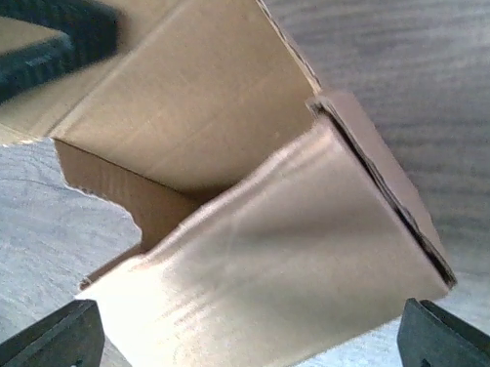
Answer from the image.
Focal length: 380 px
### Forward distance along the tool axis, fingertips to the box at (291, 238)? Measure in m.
About 0.016 m

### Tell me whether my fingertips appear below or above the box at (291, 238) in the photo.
Below

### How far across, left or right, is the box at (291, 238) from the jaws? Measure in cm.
Right 1.1 cm

